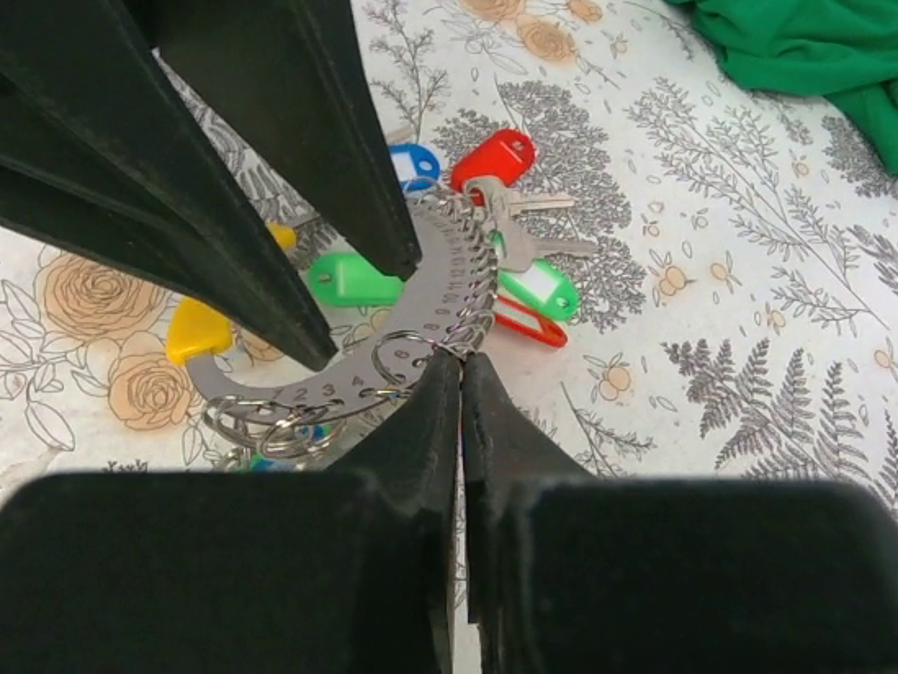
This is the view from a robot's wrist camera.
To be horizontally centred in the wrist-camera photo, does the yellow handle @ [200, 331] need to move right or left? right
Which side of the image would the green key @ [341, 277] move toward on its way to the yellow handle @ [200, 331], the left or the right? left
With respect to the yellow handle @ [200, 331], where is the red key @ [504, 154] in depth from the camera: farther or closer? farther
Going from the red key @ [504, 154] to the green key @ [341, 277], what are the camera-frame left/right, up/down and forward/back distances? 6.1cm left, 5.5cm down, 5.6cm back
